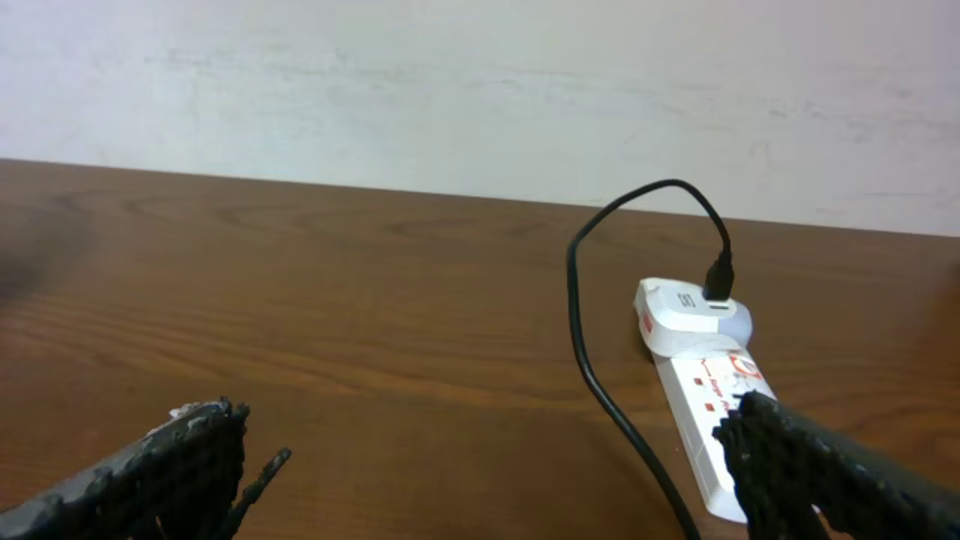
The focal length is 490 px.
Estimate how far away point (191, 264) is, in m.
0.448
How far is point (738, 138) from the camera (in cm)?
55.8
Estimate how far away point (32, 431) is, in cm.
28.8
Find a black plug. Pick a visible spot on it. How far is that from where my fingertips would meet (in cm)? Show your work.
Where the fingertips would meet: at (474, 446), depth ≈ 9.5 cm
Black plug: at (717, 287), depth ≈ 33.6 cm
Forward = object depth - fingertip depth = 33.6 - 9.5 = 24.1 cm
Right of the fingertips ≈ 16.8 cm
Down from the fingertips ≈ -2.1 cm
Distance = sqrt(forward^2 + right^2 + down^2) = sqrt(24.1^2 + 16.8^2 + (-2.1)^2) = 29.5 cm
